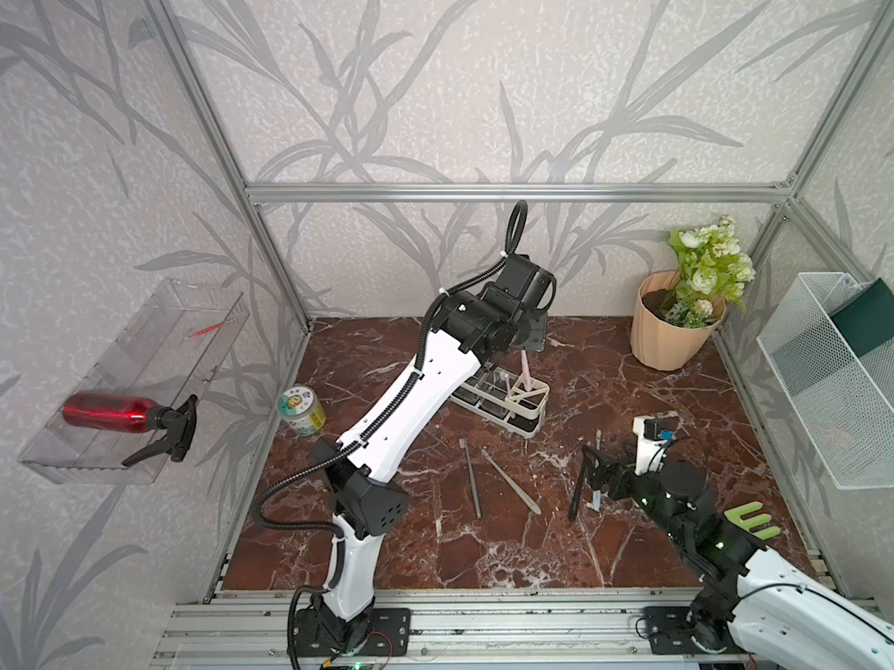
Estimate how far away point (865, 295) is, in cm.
74.5
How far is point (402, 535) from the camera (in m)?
0.859
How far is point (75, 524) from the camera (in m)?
0.602
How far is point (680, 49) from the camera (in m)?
0.777
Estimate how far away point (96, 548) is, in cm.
63.3
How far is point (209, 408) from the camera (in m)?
0.881
